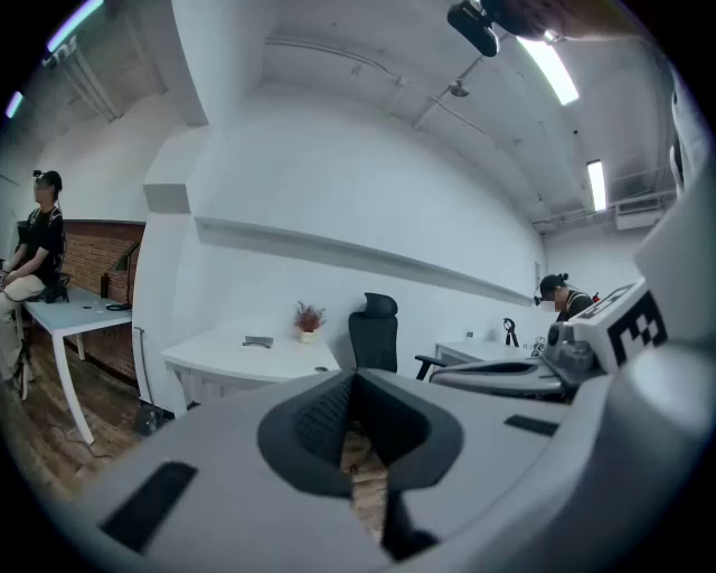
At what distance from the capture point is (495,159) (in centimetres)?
156.3

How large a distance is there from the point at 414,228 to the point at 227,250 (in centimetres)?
145.0

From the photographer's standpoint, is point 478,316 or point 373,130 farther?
point 478,316

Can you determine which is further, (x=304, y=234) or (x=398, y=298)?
(x=398, y=298)

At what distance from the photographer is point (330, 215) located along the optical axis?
1102 mm

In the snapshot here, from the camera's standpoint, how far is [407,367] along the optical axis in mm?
1477

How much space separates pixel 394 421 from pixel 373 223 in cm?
126.6

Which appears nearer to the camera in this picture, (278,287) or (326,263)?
(278,287)

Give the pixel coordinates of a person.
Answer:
[39,241]

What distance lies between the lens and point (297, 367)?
69.4 cm

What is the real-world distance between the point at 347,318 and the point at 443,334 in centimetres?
107.2

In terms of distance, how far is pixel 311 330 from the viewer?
1.079 m

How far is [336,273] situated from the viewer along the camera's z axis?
4.169 feet

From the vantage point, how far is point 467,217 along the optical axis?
1.606 m

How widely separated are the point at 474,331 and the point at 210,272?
2723 mm

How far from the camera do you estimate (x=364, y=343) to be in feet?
3.616

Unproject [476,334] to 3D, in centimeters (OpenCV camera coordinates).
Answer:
(148.8, 60.3, 184.5)

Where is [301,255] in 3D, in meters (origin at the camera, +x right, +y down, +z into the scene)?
(-0.415, -0.225, 1.185)
